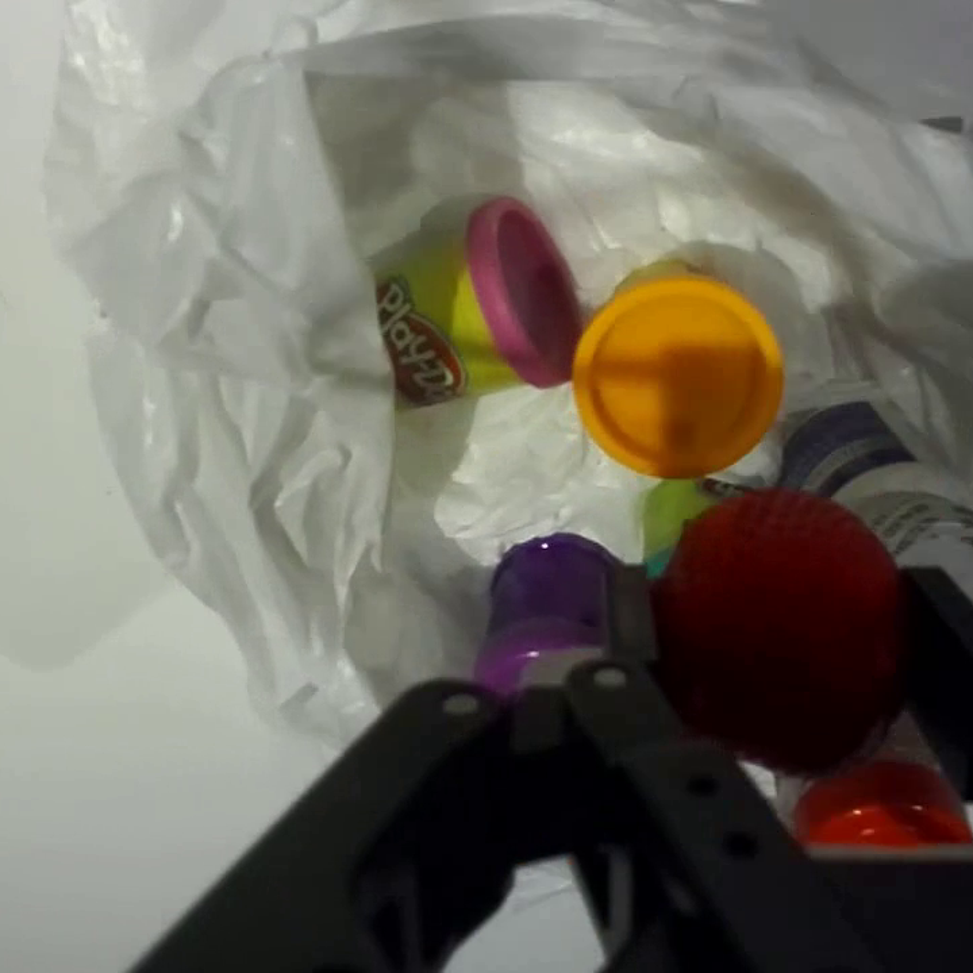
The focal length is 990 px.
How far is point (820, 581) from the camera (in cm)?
15.9
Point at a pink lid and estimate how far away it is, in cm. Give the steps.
Position in the image: (523, 285)
Endpoints: (491, 200), (560, 383)
Size in pixels = sqrt((560 - 491)^2 + (383 - 200)^2) = 196 px
Real size: about 5.0 cm
Depth = focal length * real size / size in pixels = 990 * 5.0 / 196 = 25.3 cm
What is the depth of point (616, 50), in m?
0.186
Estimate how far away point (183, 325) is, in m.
0.195
